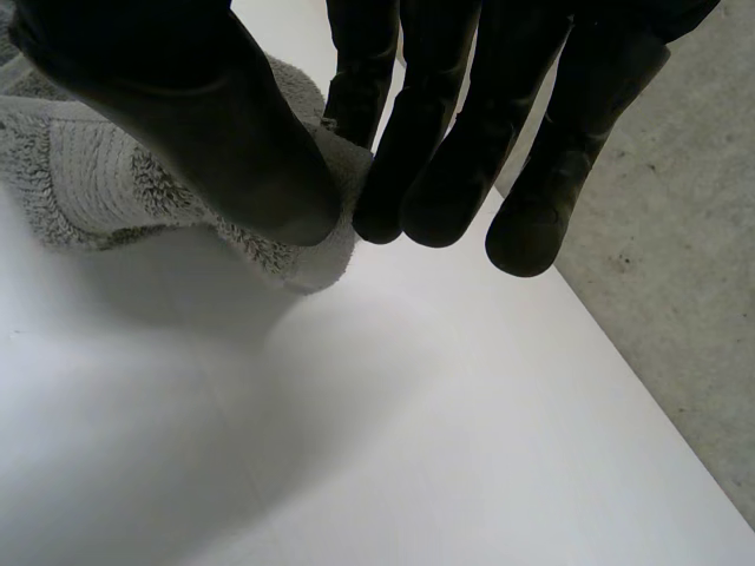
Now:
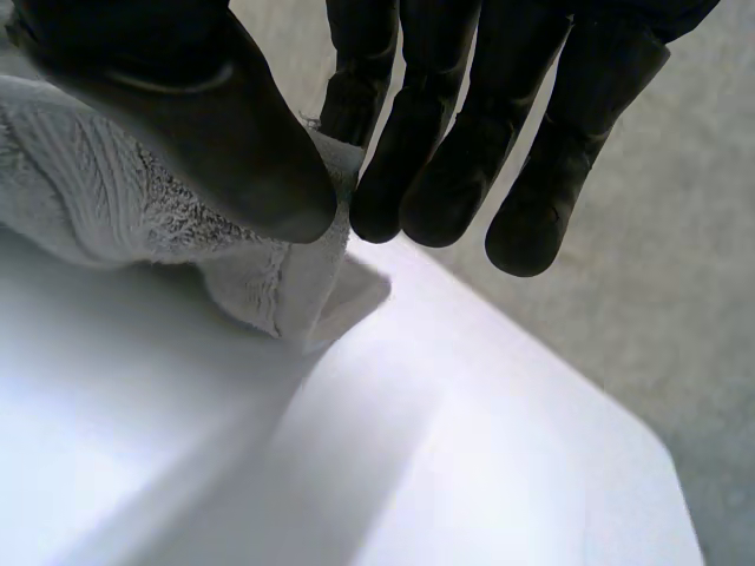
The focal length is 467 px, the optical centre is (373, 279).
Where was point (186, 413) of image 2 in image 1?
[414, 463]
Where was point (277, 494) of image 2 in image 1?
out of view
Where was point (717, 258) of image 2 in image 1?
out of view
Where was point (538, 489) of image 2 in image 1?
out of view
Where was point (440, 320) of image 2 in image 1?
[610, 411]
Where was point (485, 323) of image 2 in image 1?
[650, 424]
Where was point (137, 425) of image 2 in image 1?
[381, 465]
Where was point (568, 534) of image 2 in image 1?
out of view
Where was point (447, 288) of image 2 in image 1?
[618, 373]
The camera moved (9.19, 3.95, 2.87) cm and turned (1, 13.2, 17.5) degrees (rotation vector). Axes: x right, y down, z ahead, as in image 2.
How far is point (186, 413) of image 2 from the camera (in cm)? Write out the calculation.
In image 1: (414, 463)
Lens distortion: small
Without the rotation = (414, 463) rotated by (-1, -13.2, -17.5) degrees = (362, 466)
Parallax in x = 362 − 186 = 176 px
Pixels from centre = 362 − 373 = -11 px
Depth = (focal length × move right − pixels from centre × move ahead) ÷ parallax = (467 × 9.19 − (-11) × 2.87) ÷ 176 = (4291.73 − (-31.57)) ÷ 176 = 4323.3 ÷ 176 = 24.6 cm
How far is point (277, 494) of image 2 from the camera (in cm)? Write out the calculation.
In image 1: out of view, so can't triangulate
Estimated depth ≈ 23.4 cm
